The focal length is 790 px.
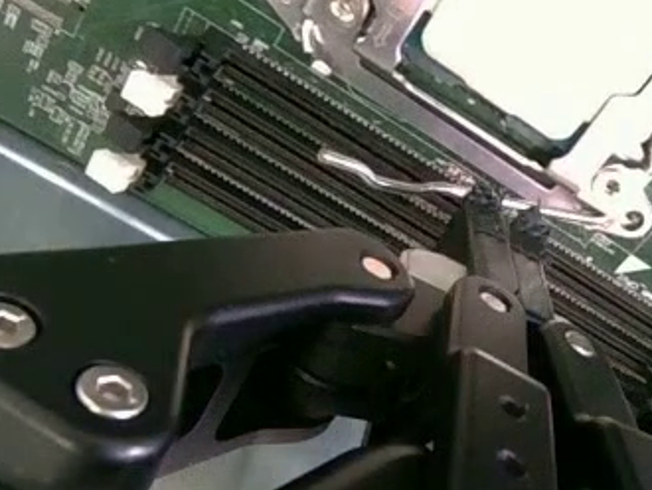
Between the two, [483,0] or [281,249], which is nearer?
[281,249]

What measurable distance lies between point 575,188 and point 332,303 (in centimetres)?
9.0

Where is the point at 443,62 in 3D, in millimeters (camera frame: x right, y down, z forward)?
(24, -37, 161)

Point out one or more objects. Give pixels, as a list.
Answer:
- thin wire locking lever [380, 180]

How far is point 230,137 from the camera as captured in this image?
7.26 inches

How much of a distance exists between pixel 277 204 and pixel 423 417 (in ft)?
0.34

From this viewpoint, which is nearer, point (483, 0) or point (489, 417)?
point (489, 417)

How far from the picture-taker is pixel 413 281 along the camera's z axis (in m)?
0.12

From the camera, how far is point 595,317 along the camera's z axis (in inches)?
7.53

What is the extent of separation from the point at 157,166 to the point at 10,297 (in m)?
0.10

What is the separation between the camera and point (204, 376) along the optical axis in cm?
9.7

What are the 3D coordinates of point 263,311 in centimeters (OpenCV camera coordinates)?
(-0.7, 0.8, 9.5)

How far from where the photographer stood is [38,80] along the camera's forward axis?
7.34 inches

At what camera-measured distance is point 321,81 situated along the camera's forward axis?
0.576 feet

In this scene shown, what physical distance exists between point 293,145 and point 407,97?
28 millimetres

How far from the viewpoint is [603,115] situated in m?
0.16

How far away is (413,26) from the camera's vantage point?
6.35 inches

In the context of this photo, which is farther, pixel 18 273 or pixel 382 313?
pixel 382 313
